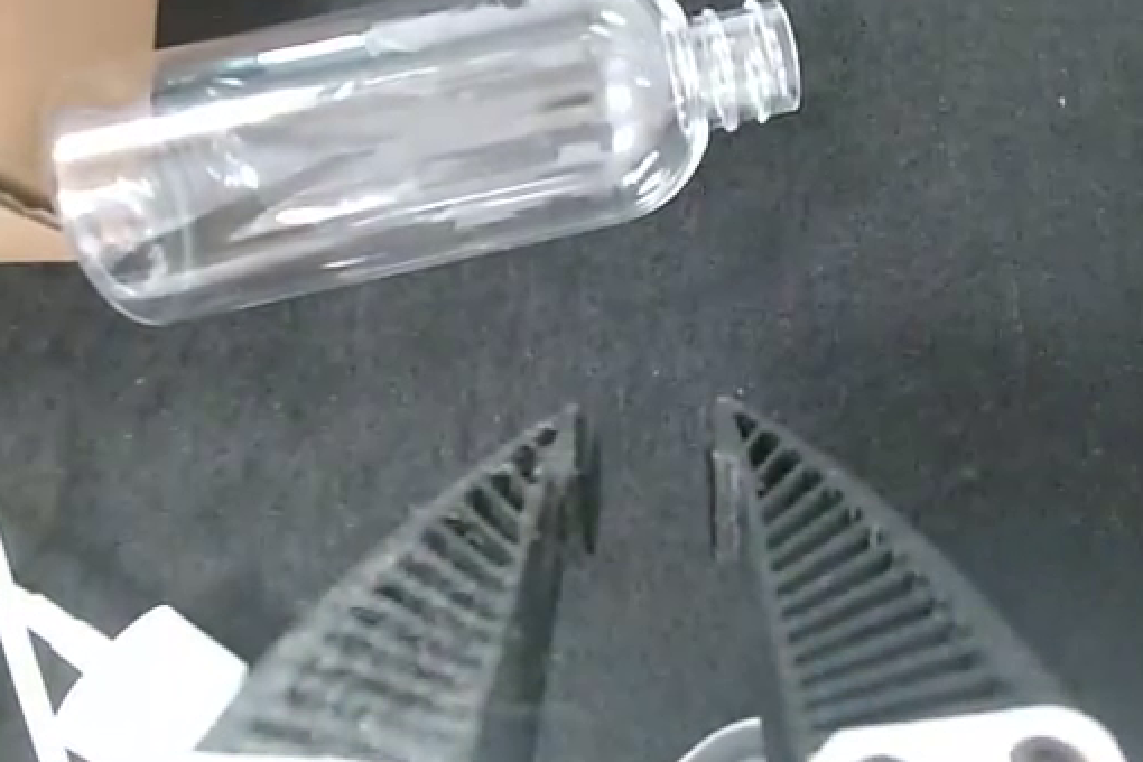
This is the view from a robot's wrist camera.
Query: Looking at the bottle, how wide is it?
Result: 40 millimeters
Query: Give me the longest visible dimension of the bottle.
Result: 111 millimeters
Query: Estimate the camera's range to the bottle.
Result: 152 millimeters
